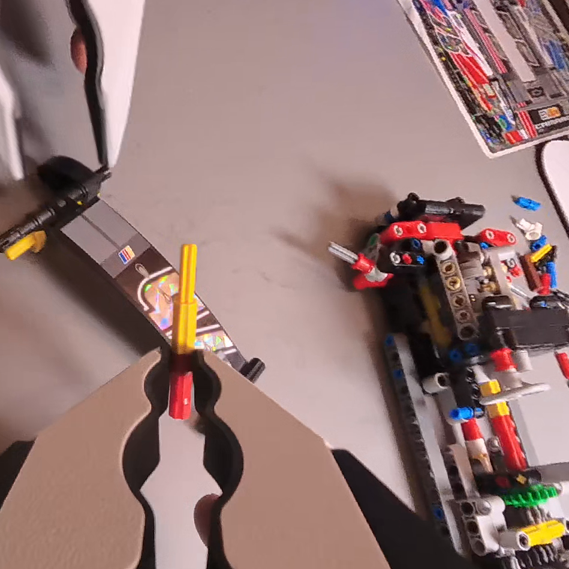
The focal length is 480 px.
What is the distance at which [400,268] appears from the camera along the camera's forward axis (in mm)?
243

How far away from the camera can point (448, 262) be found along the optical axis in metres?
0.245

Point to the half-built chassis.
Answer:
[483, 383]

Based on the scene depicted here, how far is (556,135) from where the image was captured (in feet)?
1.441

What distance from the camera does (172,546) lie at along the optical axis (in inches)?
5.94

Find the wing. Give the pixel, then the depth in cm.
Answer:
(145, 283), 17.0 cm

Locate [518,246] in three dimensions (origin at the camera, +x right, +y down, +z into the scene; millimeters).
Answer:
(138, -14, 352)

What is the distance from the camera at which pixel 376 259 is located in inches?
9.66

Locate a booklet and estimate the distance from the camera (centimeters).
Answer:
(496,45), 44.9 centimeters

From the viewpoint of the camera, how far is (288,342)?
0.725ft

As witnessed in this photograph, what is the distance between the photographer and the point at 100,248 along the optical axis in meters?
0.167

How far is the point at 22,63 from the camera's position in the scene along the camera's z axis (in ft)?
0.697

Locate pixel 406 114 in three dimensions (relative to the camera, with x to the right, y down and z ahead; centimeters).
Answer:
(6.6, -9.4, 34.9)
